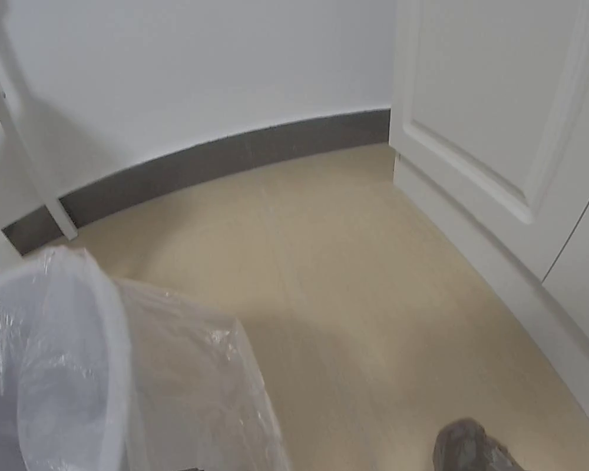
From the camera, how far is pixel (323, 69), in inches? Close to 26.9 inches.
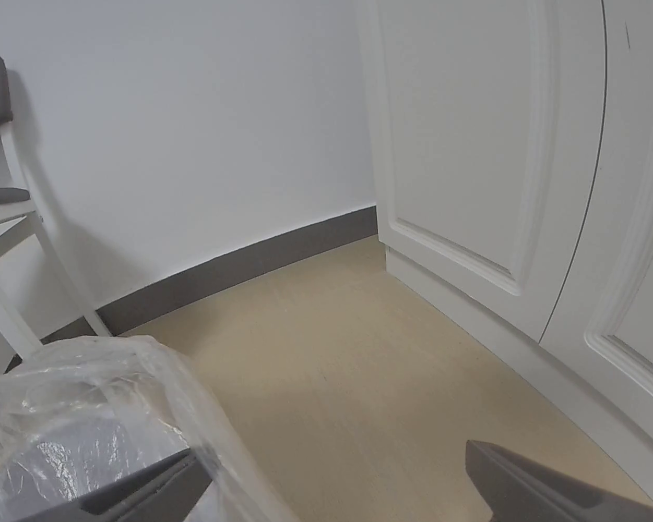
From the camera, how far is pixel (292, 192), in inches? Close to 28.1 inches.
